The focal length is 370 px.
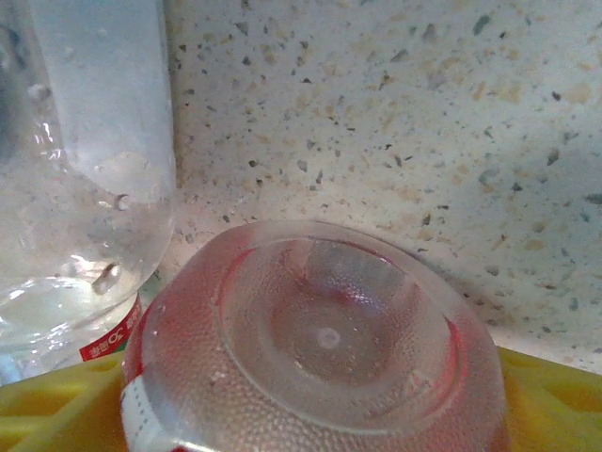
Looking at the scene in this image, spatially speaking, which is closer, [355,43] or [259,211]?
[355,43]

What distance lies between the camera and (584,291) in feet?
0.276

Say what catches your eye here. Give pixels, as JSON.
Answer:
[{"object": "clear bottle", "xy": [104, 141]}]

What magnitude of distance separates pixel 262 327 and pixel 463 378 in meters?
0.037

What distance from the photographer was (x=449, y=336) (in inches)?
2.84

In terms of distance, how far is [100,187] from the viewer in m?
0.123

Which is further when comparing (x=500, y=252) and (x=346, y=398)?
(x=500, y=252)

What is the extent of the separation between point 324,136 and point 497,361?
61mm

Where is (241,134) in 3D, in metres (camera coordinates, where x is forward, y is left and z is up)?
(0.095, 0.016, 0.025)

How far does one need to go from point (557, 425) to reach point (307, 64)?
83mm

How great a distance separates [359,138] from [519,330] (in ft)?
0.212

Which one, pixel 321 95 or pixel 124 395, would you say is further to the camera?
pixel 321 95

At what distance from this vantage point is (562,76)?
67 millimetres

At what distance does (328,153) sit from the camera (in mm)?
90

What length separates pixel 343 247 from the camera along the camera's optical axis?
0.285 feet

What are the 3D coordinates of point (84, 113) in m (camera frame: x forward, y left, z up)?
(0.110, 0.066, 0.035)

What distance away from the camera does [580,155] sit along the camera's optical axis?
72mm

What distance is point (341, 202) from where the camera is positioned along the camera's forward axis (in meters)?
0.095
